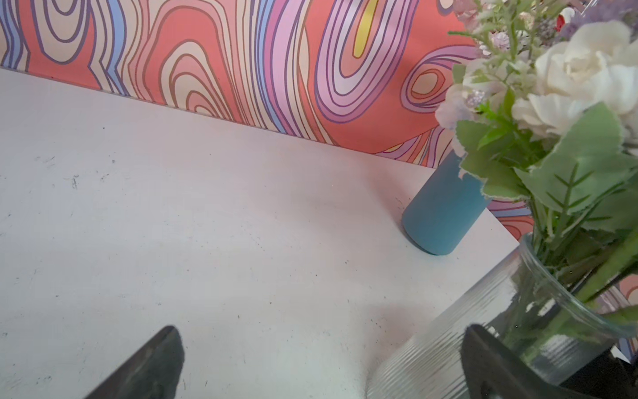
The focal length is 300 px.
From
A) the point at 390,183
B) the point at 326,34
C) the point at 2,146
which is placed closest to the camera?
the point at 2,146

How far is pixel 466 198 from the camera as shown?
437 mm

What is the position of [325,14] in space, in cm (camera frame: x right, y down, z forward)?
(1.1, -31.9, 52.7)

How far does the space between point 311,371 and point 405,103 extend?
22.85 inches

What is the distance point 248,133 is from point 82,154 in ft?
0.83

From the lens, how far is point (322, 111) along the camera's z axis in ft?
2.11

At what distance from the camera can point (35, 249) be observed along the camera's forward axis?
0.874ft

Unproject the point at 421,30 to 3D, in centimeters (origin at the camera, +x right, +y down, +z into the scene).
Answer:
(21.2, -32.8, 59.3)

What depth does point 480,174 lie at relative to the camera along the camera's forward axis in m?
0.16

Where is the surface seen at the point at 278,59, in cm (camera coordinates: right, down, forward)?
(-7.7, -25.0, 55.0)

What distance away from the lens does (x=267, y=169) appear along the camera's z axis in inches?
19.40

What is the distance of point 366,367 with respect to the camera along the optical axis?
1.021ft

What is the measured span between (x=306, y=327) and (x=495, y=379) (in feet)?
0.83

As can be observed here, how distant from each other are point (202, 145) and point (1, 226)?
24.7 centimetres

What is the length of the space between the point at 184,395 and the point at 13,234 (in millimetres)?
202

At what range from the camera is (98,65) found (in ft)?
1.56

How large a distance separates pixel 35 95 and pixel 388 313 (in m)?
0.54

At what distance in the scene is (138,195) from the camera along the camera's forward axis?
1.147ft

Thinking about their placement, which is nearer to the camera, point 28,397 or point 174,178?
point 28,397

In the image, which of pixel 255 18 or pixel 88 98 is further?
pixel 255 18

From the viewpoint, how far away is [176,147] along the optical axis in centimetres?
44.0

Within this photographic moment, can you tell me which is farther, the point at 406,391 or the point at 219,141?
the point at 219,141

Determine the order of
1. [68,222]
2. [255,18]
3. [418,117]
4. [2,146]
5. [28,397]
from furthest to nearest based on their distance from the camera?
[418,117], [255,18], [2,146], [68,222], [28,397]
